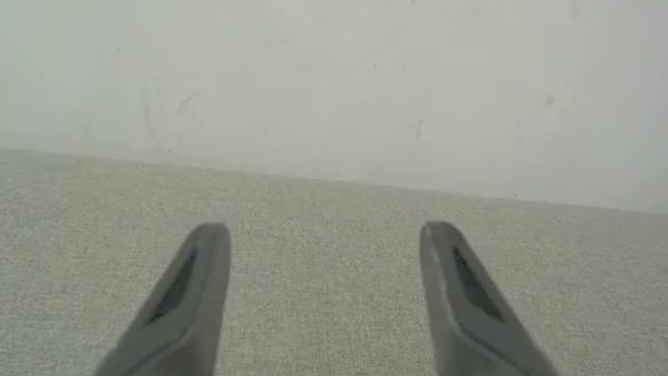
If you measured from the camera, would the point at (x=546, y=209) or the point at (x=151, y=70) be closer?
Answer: The point at (x=546, y=209)
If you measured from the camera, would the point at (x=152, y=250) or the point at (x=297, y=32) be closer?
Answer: The point at (x=152, y=250)
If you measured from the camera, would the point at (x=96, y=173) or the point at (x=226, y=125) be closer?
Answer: The point at (x=96, y=173)
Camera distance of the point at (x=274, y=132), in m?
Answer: 0.591 meters
